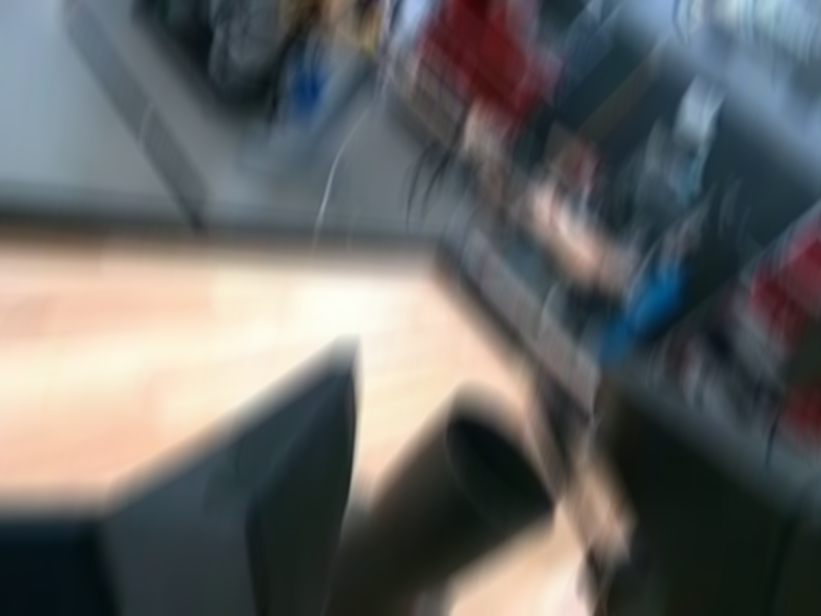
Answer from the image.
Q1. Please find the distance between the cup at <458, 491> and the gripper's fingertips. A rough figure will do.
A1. From the fingertips, the distance to the cup at <458, 491> comes to 19 centimetres.

